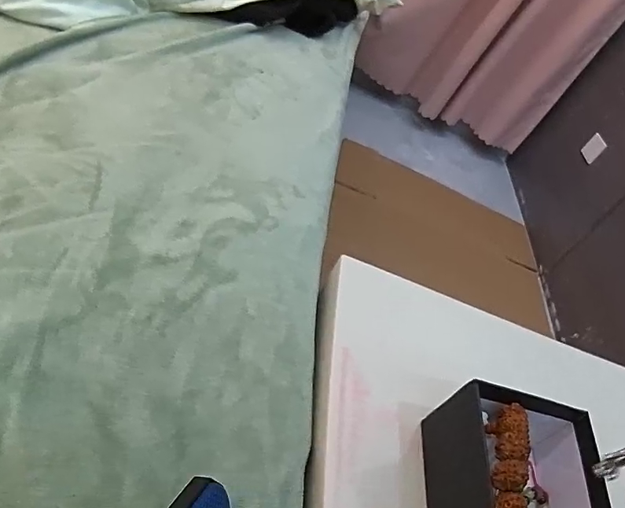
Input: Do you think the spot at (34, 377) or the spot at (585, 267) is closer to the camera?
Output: spot at (34, 377)
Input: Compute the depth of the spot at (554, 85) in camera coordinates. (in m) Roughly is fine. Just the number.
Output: 1.52
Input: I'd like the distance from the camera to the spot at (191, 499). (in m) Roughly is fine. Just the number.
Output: 0.09
